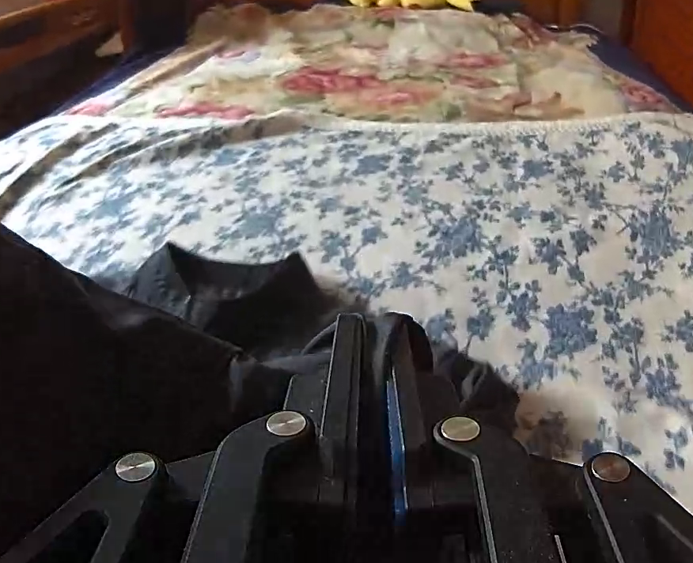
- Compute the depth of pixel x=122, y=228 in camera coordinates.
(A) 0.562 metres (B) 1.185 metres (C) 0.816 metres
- A
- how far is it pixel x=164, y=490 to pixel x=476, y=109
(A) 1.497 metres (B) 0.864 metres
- B
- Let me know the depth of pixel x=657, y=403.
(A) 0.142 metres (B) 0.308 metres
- B
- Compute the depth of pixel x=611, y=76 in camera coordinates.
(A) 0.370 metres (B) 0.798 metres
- B
